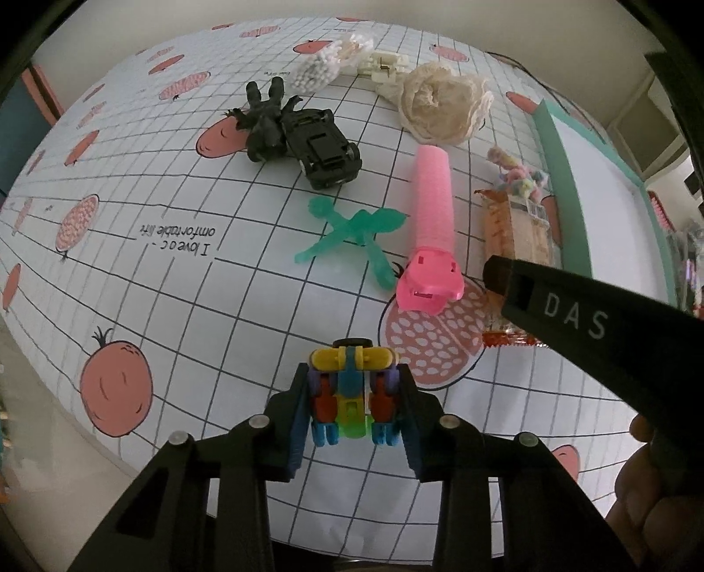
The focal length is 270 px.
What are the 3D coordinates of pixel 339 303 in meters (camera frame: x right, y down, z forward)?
(-0.006, 0.001, 0.166)

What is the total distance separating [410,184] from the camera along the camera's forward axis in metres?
0.199

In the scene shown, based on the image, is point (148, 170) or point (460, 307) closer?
point (460, 307)

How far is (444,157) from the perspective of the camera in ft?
0.608

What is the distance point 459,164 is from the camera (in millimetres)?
210

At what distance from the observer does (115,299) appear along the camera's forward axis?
0.159 metres

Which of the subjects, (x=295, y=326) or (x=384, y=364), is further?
(x=295, y=326)

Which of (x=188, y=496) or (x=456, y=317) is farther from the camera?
(x=456, y=317)

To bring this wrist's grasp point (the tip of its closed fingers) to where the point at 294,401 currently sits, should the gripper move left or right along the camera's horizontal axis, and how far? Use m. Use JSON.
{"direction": "left", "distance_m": 0.019}

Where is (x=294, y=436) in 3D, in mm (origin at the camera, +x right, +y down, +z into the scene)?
(-17, 42, 77)

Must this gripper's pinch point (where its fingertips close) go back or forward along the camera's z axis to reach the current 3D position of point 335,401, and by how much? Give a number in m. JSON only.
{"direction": "back", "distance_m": 0.033}

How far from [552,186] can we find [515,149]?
0.060 meters

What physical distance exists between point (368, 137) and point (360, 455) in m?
0.248

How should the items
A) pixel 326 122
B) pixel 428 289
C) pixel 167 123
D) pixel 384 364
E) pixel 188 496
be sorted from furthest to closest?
pixel 167 123 → pixel 326 122 → pixel 428 289 → pixel 384 364 → pixel 188 496

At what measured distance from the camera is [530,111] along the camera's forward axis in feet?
0.826

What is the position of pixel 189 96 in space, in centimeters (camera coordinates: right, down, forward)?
(-20.9, -27.1, 23.1)

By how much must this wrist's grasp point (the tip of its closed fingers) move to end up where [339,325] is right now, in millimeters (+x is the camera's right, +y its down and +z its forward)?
(-6, -21, 31)

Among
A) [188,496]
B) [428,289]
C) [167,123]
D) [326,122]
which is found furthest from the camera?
[167,123]

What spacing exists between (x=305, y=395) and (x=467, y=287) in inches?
5.29

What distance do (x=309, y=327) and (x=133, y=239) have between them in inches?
6.91

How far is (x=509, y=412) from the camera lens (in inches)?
5.85

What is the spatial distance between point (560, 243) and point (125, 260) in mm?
386

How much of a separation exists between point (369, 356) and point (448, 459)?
4.9 centimetres

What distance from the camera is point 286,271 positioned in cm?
17.0

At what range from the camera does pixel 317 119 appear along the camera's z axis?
0.181m

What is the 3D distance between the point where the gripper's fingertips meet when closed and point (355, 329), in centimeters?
3.6

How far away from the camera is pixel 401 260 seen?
177mm
